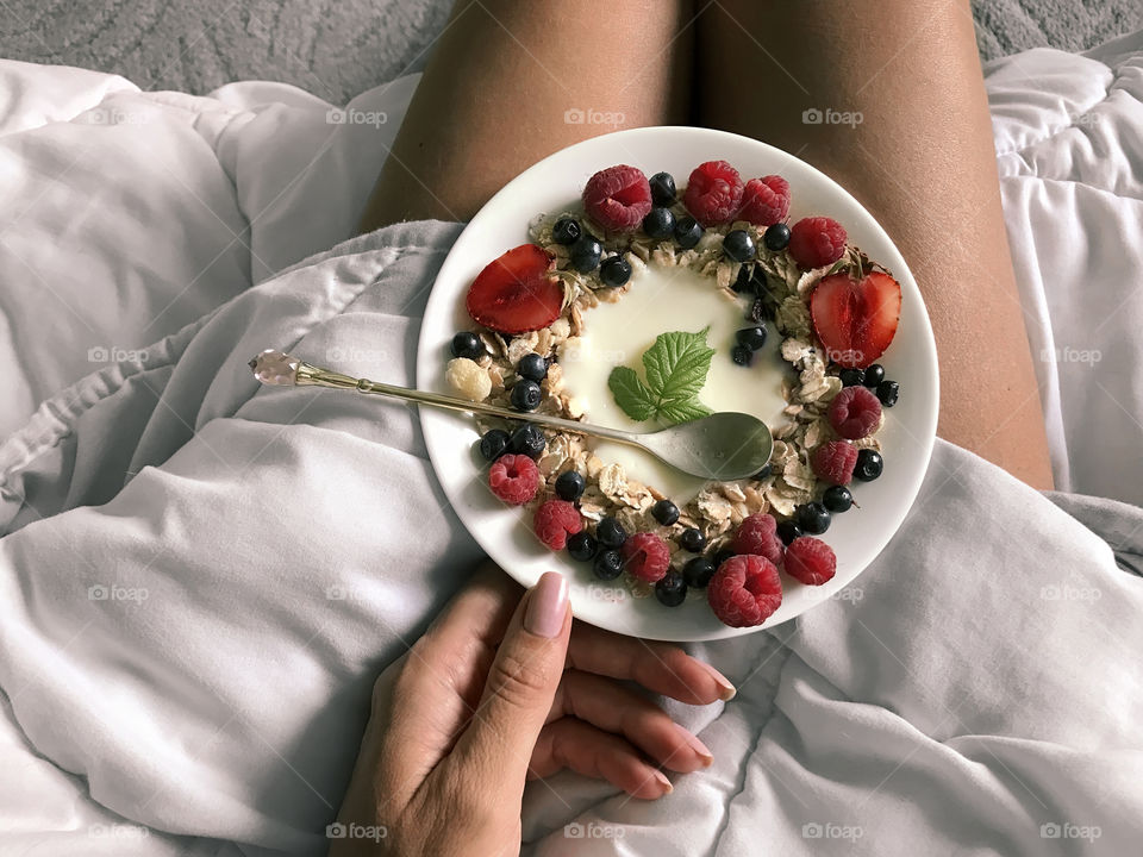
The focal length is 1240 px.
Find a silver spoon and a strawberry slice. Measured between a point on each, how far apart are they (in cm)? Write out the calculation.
Silver spoon: pixel (668, 445), depth ≈ 39.8 cm
Strawberry slice: pixel (517, 292), depth ≈ 40.5 cm
Gap in the image plane ≈ 7.0 cm
Depth gap = 40.5 - 39.8 = 0.7 cm
Total distance = √(gap in the image plane² + depth gap²) = √(7.0² + 0.7²) = 7.0 cm
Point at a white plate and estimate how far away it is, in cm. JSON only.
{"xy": [560, 195], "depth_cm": 41.3}
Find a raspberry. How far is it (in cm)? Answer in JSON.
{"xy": [744, 590], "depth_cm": 38.0}
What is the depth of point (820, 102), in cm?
43.4
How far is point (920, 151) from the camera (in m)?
0.430
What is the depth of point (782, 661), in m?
0.405
